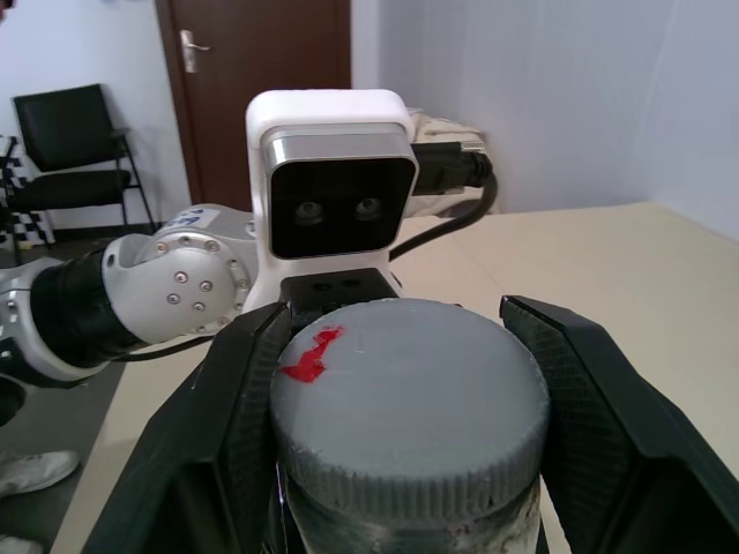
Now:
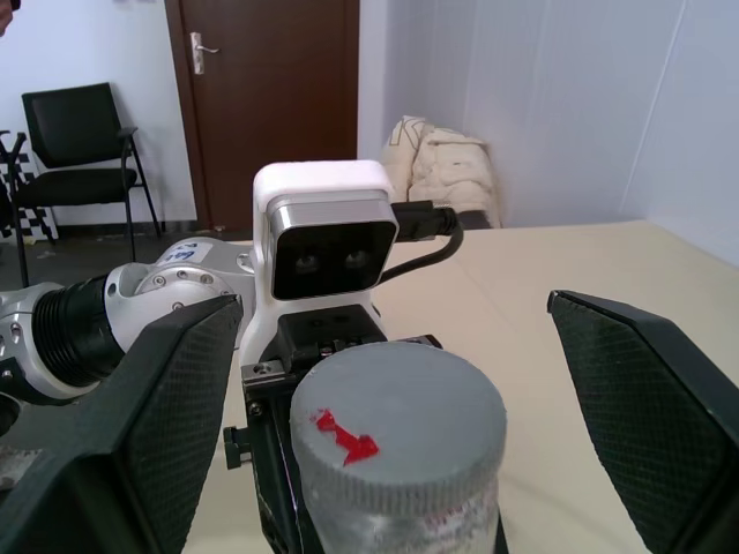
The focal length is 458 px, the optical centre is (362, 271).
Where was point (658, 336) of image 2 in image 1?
on the gripper
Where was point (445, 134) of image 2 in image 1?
[442, 124]
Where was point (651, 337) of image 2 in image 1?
on the gripper
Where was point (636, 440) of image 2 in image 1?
on the gripper
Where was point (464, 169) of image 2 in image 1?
hidden
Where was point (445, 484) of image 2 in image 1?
moved
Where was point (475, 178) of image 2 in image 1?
hidden
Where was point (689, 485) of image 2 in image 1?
on the gripper
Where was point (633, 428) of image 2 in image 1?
on the gripper
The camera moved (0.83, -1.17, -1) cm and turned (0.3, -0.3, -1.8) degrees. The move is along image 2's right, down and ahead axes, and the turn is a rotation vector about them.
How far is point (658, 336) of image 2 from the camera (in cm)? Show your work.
In image 1: it moves with the camera, so can't triangulate
Depth by eye ≈ 7.2 cm
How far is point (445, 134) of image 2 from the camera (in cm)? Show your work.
In image 1: (442, 124)
Lens distortion: small
With the camera's turn undone = (442, 124) rotated by (-0.3, 0.3, 1.8) degrees = (449, 129)
Shift in y = 129 - 134 = -5 px, too small to triangulate
Depth by eye ≈ 131.3 cm
